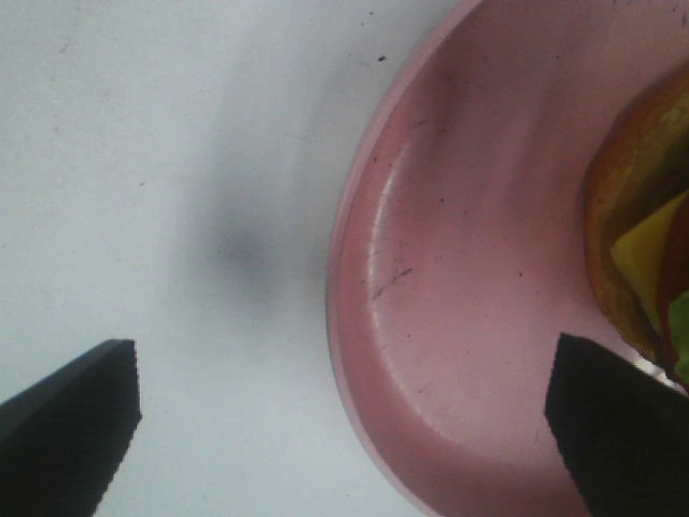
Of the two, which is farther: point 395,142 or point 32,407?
point 395,142

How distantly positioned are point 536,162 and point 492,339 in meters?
0.064

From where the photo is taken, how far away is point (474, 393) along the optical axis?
0.642 feet

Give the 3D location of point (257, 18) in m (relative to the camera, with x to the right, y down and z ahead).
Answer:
(-0.025, -0.064, 0.159)

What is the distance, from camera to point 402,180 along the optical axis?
170mm

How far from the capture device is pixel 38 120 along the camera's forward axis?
0.157 meters

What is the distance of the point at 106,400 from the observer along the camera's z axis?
4.07 inches

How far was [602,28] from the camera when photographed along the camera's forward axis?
0.164 m

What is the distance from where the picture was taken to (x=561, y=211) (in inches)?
7.13

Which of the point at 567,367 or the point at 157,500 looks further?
the point at 157,500

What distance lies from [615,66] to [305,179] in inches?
4.03

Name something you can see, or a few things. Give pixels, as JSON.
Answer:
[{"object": "small brown-bunned burger", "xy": [635, 215]}]

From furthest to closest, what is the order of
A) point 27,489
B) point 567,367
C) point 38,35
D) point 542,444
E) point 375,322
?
point 542,444
point 375,322
point 38,35
point 567,367
point 27,489

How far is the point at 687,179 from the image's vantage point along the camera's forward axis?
0.496 ft

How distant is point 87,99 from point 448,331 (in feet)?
0.445

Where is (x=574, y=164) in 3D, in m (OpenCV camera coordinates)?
(0.075, -0.024, 0.177)

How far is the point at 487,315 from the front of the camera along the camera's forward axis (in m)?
0.188

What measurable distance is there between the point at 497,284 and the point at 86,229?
135 millimetres
